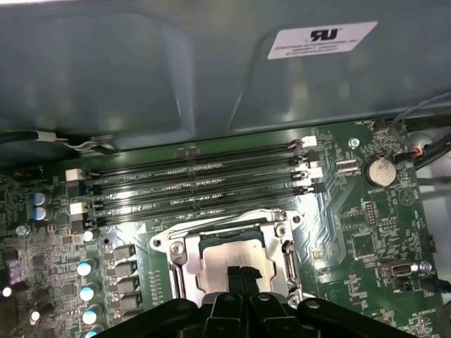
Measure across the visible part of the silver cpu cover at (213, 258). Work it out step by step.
Physical size ≈ 8.3 cm
Edges: (167, 261), (295, 253)
Size in pixels = sqrt((295 - 167)^2 + (261 - 253)^2) = 128 px
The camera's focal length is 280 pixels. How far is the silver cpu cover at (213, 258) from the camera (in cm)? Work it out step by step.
Distance = focal length * physical size / size in pixels = 280 * 8.3 / 128 = 18.2 cm
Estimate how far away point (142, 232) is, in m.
0.18
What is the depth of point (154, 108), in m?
0.13
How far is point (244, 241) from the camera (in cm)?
17.9
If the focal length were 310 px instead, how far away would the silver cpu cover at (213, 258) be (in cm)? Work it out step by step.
Distance = focal length * physical size / size in pixels = 310 * 8.3 / 128 = 20.1 cm
